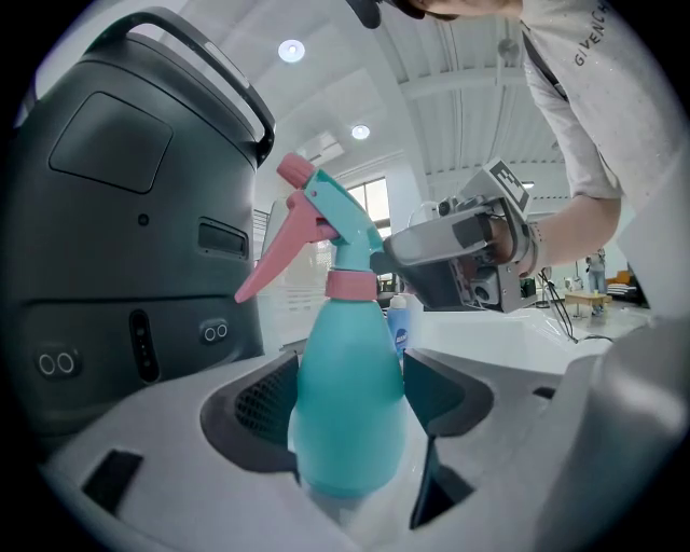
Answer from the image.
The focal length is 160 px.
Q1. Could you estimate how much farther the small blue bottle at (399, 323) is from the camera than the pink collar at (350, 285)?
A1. 178 mm

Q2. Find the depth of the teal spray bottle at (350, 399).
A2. 64 mm

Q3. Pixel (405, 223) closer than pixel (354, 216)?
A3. no

